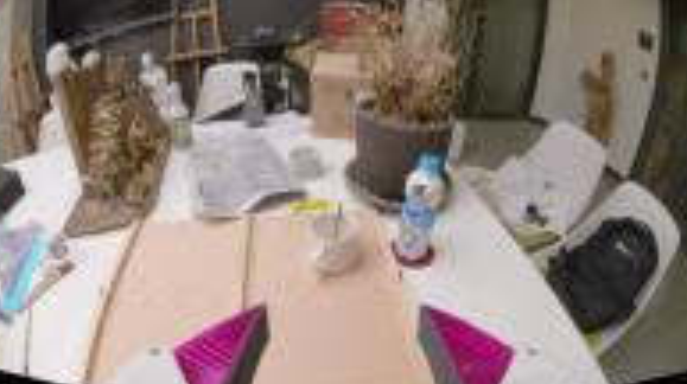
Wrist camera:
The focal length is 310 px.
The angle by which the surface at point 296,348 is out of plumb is 89 degrees.
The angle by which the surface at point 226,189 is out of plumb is 88 degrees.
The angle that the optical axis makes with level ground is 34 degrees.
